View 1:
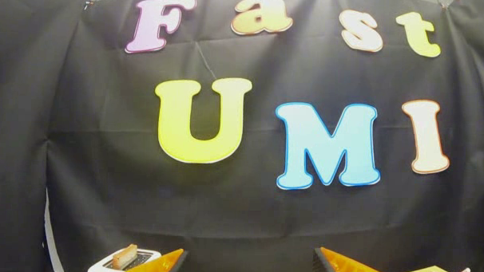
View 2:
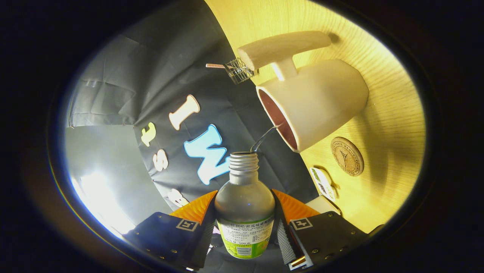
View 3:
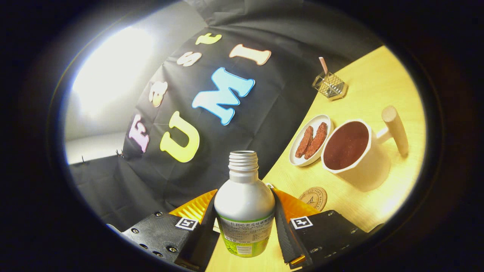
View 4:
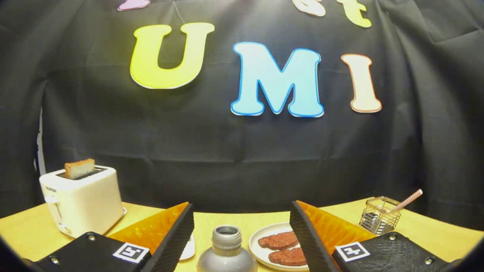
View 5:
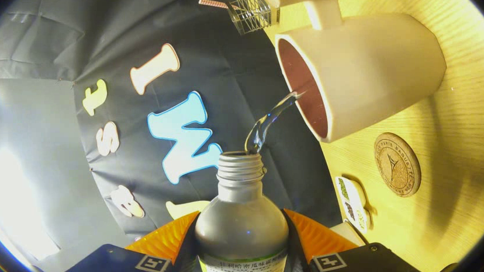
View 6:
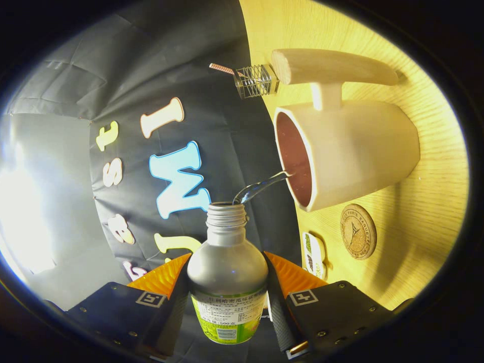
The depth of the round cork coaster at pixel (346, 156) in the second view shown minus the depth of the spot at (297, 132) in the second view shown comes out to 7 cm.
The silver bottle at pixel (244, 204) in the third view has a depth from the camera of 9 cm.
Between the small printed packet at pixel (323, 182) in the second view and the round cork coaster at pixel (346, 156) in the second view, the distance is 20 cm.
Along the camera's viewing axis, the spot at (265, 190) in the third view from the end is 61 cm out.
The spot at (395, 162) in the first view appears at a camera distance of 73 cm.
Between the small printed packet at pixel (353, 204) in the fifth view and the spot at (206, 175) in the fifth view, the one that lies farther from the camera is the spot at (206, 175) in the fifth view.
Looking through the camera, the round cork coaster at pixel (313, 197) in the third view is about 20 cm away.
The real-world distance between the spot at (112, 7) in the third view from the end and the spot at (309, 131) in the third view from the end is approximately 103 cm.
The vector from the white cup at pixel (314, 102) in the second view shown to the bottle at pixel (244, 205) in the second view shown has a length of 11 cm.
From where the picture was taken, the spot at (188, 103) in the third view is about 67 cm away.
